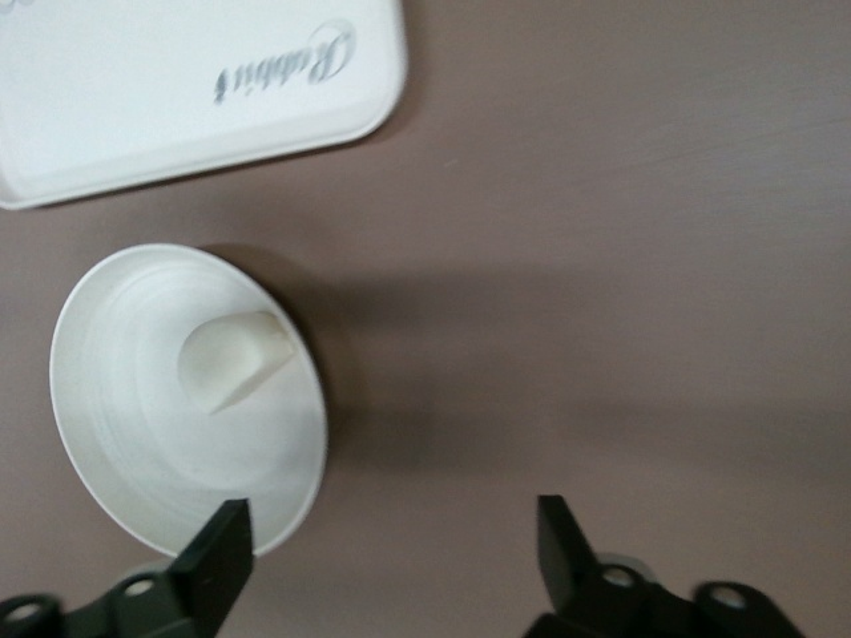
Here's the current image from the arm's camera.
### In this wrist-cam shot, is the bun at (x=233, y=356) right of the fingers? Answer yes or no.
no

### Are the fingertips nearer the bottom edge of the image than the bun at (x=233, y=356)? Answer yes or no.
Yes.

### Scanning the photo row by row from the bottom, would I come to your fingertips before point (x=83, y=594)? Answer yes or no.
No.

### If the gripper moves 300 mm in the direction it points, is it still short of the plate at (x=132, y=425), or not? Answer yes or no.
no

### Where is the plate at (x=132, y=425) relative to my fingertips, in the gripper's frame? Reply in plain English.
Measured from the fingertips in the gripper frame, the plate at (x=132, y=425) lies 18.3 cm to the left, 2.9 cm down and 17.2 cm forward.

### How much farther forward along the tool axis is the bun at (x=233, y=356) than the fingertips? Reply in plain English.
Along the tool axis, the bun at (x=233, y=356) sits beyond the tool tip by 14.2 cm.

